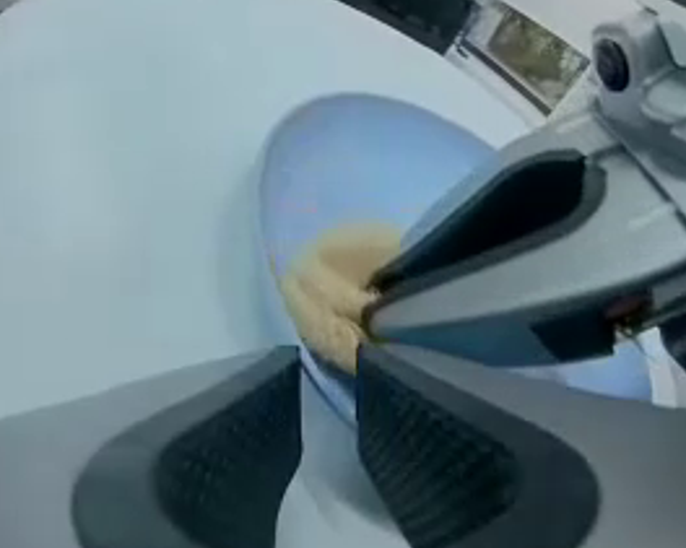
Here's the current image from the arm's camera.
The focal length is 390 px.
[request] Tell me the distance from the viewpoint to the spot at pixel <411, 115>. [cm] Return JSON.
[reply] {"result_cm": 21}
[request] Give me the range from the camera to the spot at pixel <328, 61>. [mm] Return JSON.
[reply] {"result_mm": 324}
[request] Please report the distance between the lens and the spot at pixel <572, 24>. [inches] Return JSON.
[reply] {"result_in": 64}
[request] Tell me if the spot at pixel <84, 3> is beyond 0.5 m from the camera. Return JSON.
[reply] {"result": false}
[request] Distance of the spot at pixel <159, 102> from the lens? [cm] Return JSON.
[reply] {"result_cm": 20}
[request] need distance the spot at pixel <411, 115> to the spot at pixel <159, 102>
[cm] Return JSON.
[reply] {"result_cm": 15}
